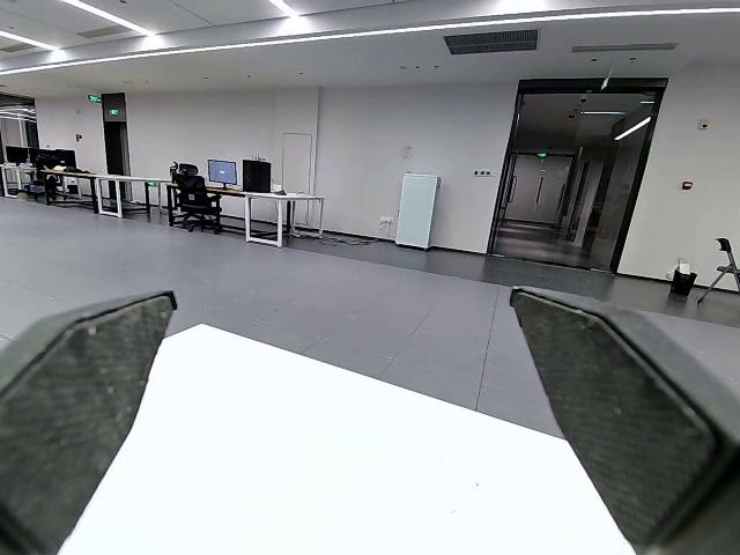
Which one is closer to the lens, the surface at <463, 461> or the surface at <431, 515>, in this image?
Out of the surface at <463, 461> and the surface at <431, 515>, closest to the camera is the surface at <431, 515>.
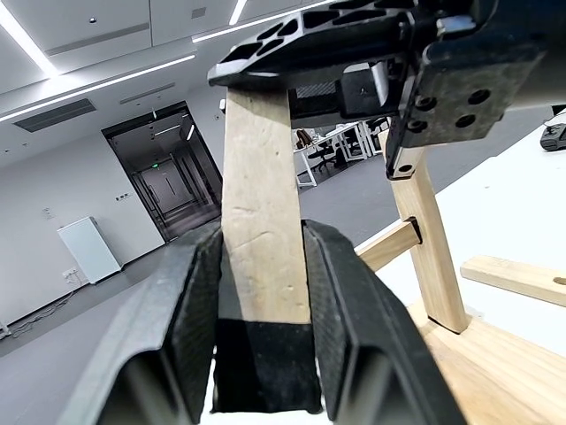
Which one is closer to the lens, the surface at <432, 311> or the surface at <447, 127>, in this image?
Out of the surface at <432, 311> and the surface at <447, 127>, closest to the camera is the surface at <447, 127>.
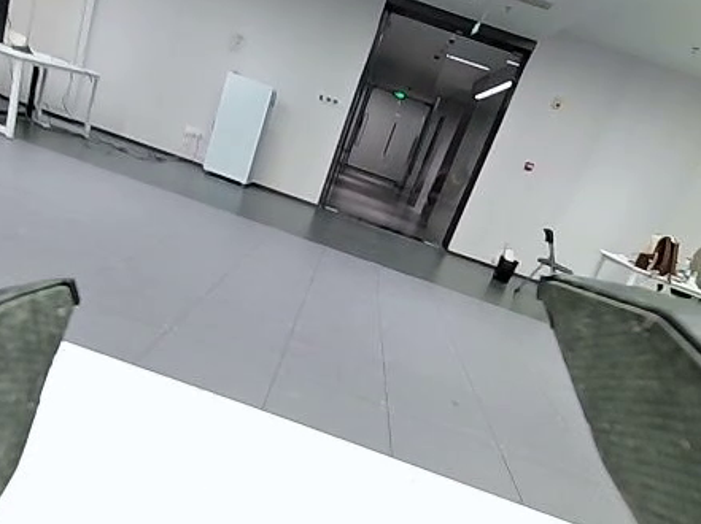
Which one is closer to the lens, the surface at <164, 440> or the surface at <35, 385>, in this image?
Out of the surface at <164, 440> and the surface at <35, 385>, closest to the camera is the surface at <35, 385>.
